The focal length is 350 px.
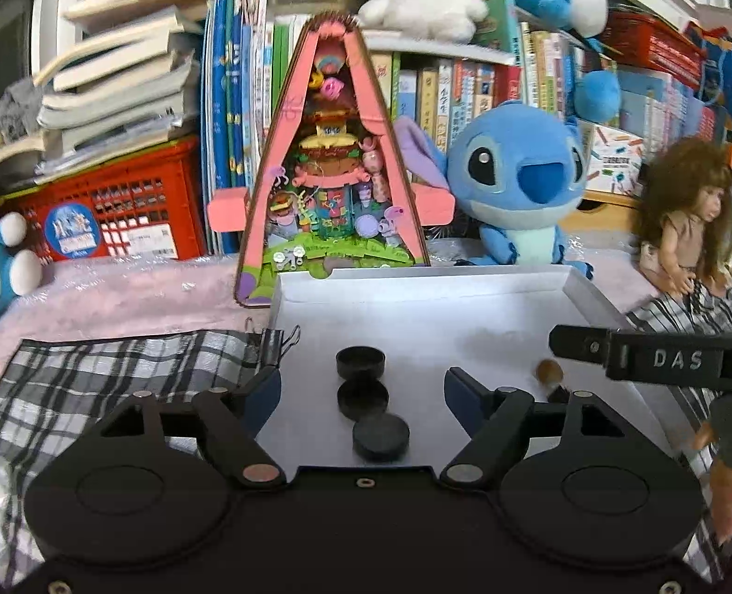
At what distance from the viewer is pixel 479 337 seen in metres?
0.27

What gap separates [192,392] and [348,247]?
173 mm

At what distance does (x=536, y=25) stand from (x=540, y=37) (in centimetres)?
2.0

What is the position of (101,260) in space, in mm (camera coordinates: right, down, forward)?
(-322, -42, 333)

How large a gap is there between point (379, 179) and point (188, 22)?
25.5cm

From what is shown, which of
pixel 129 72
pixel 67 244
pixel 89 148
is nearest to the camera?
pixel 129 72

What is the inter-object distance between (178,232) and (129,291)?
0.09 m

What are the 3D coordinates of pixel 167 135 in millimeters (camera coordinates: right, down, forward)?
(-186, -150, 262)

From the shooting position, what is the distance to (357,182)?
27.5cm

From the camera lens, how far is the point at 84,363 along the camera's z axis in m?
0.22

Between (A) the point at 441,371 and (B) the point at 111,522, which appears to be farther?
(A) the point at 441,371

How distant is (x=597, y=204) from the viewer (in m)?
0.41

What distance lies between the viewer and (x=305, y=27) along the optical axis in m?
0.18

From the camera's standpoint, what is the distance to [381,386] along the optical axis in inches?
8.87

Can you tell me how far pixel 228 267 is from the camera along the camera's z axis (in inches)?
13.78

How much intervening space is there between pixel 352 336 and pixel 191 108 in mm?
275

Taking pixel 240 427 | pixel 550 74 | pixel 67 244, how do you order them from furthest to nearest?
pixel 550 74 > pixel 67 244 > pixel 240 427

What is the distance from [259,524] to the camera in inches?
1.82

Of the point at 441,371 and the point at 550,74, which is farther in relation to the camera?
the point at 550,74

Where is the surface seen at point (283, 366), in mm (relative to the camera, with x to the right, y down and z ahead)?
(-59, 50, 241)

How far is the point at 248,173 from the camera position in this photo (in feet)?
1.10

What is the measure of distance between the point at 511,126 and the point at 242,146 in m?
0.26

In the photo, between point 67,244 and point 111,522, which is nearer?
point 111,522
